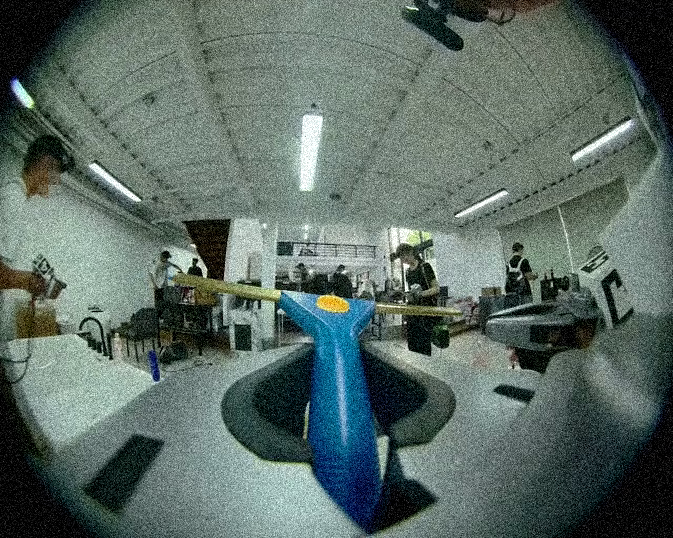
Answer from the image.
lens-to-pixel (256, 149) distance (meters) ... 1.83
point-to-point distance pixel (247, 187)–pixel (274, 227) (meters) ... 1.01
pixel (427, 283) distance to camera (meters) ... 1.57
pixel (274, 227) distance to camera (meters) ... 3.29
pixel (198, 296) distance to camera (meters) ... 2.69
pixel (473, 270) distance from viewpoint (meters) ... 3.88
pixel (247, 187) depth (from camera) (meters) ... 2.55
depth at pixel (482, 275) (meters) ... 3.63
